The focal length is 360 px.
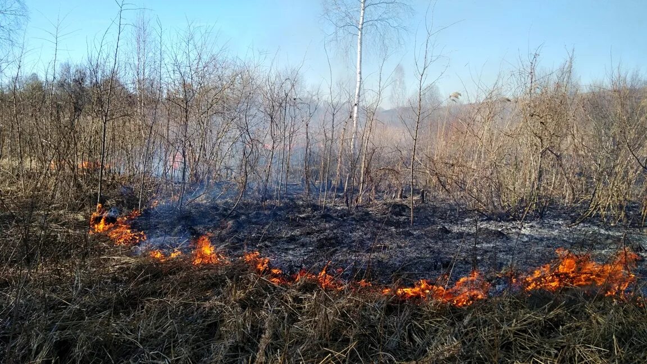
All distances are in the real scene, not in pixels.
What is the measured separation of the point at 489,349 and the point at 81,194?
5871mm

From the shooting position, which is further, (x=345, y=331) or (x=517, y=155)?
(x=517, y=155)

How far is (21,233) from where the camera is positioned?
292cm

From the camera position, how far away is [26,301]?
104 inches

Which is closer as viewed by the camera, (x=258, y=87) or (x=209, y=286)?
(x=209, y=286)

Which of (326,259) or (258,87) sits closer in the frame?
(326,259)

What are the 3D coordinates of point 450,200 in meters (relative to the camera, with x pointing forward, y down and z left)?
(6.83, 0.35, -2.44)

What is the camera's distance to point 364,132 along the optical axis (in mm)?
6379

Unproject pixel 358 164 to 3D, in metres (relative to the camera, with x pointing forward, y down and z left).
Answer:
(7.59, -0.38, -0.74)

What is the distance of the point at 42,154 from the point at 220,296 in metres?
4.74

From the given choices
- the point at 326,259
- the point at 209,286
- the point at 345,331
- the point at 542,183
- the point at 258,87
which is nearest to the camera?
the point at 345,331

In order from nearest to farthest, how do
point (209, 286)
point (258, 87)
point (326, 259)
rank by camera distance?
point (209, 286) → point (326, 259) → point (258, 87)

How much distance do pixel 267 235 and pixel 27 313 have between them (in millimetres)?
2645

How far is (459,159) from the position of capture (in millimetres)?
6840

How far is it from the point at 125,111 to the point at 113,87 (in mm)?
1021

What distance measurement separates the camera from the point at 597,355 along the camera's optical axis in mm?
2174

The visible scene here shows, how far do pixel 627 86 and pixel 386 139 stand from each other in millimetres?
4700

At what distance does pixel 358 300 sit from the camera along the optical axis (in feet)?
9.23

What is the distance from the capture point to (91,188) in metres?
6.02

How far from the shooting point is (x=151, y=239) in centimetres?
451

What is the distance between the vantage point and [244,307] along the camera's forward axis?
2.82 meters

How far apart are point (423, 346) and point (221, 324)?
1.40m

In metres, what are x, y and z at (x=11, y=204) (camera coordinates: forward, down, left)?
(5.11, 0.33, 4.48)
